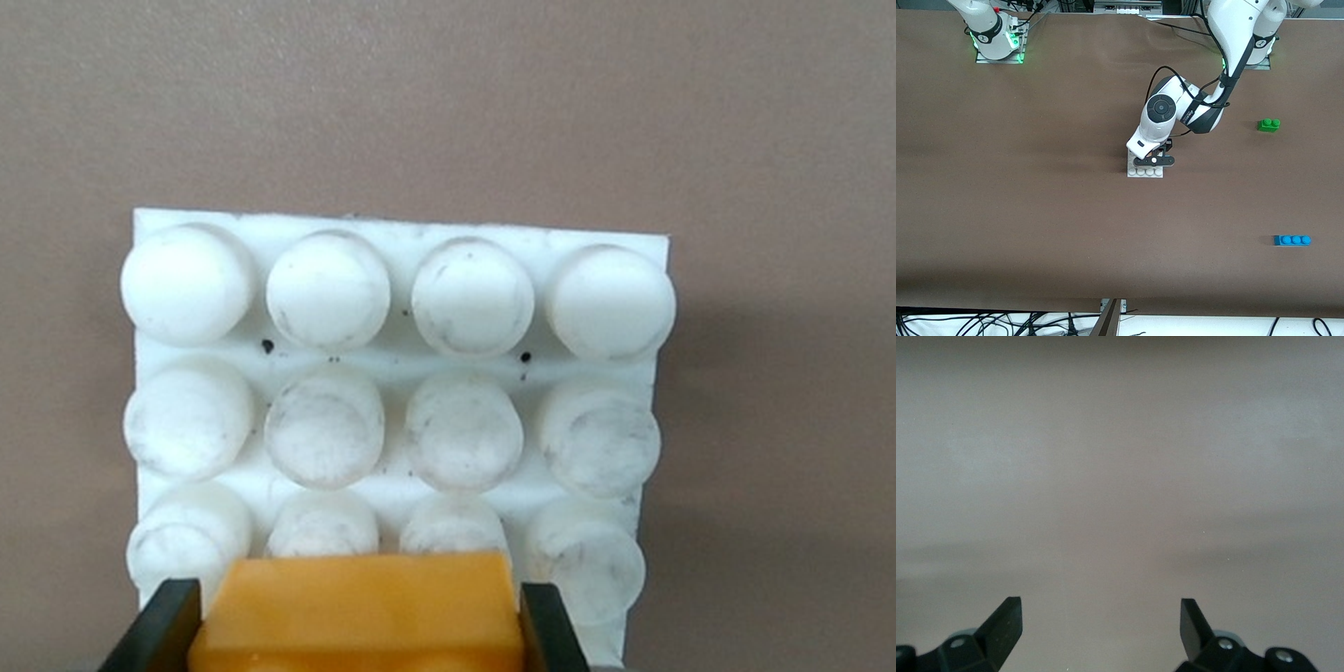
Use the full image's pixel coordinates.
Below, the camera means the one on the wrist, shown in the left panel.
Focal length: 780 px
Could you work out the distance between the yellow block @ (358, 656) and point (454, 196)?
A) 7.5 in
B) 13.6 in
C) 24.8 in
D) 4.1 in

D

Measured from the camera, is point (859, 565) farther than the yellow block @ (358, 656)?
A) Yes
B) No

A

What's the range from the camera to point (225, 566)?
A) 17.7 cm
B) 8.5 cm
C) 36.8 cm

A

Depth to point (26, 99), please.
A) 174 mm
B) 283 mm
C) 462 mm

A

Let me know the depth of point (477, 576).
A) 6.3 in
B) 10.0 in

A

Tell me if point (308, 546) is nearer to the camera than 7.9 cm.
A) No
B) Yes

A

